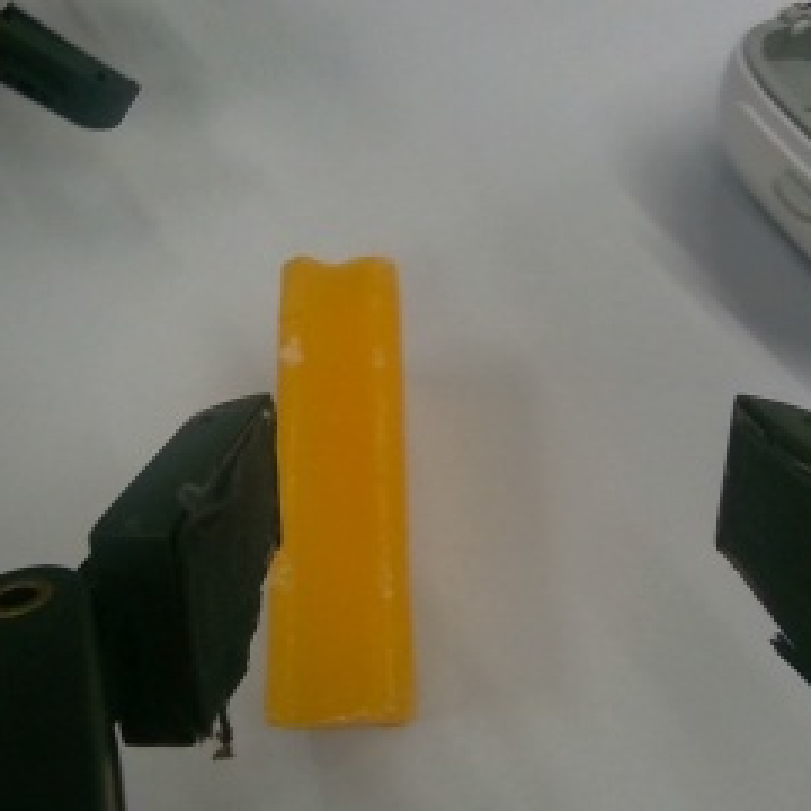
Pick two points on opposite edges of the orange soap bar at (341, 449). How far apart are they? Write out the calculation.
Real size ≈ 10.2 cm
Edges: (341, 265), (341, 724)
Size in pixels = 724 - 265 = 459 px
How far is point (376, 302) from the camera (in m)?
0.174
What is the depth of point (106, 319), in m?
0.249
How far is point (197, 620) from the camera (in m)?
0.070
